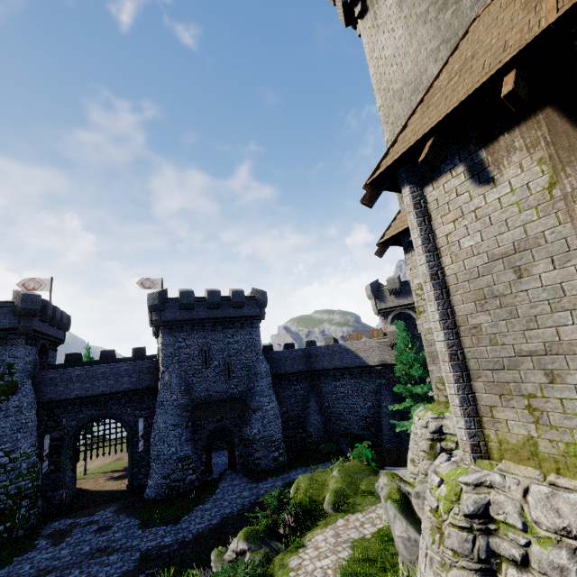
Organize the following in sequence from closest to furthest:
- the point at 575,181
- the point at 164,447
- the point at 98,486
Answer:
the point at 575,181 → the point at 164,447 → the point at 98,486

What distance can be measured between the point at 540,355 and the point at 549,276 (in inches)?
44.7

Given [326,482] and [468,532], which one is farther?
[326,482]

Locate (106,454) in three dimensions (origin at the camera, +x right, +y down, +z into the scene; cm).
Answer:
(-2975, 2724, 4725)

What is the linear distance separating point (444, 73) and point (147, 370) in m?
30.6

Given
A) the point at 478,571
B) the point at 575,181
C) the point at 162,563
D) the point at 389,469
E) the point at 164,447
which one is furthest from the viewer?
the point at 164,447

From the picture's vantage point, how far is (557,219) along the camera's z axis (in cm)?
394

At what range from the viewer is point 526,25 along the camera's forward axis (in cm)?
415

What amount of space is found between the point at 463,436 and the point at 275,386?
29.0m

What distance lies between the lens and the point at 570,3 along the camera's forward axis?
3.38m

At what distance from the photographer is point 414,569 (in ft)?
21.1

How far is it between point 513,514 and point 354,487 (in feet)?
45.3

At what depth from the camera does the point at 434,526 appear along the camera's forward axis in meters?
4.74

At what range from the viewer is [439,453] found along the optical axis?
812cm

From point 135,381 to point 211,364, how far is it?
23.8 feet

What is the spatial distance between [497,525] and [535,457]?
1.11m

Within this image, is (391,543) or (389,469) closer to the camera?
(391,543)

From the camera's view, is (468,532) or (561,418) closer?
(561,418)

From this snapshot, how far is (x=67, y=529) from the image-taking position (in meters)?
19.8

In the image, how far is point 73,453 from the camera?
26.9 metres

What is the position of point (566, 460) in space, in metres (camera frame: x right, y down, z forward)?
(3.74, 2.31, 3.88)

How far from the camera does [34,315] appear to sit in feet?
76.5

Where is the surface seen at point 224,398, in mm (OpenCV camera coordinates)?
(-6086, 10575, 27625)
